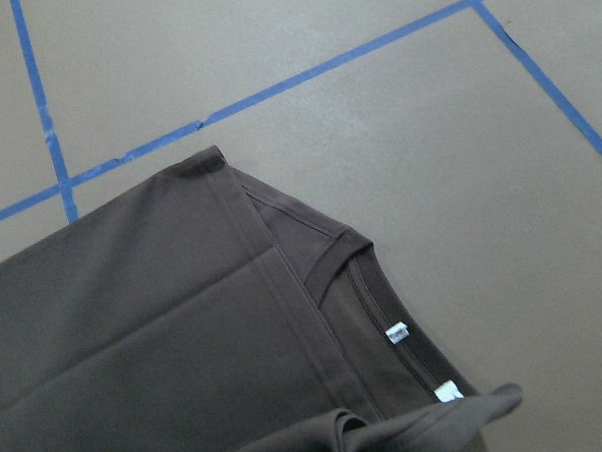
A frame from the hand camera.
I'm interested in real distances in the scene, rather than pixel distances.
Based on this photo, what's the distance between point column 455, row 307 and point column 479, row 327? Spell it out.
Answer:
twenty millimetres
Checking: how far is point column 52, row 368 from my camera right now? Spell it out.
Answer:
three hundred thirty-nine millimetres
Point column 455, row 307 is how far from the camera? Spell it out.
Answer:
three hundred twenty millimetres
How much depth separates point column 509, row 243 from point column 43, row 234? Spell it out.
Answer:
fifty-two millimetres
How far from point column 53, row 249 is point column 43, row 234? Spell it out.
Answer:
nineteen millimetres
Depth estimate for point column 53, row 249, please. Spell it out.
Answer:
three hundred seventy-seven millimetres
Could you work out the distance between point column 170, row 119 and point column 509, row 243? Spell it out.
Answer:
two hundred ninety-six millimetres
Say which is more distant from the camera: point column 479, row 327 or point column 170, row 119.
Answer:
point column 170, row 119
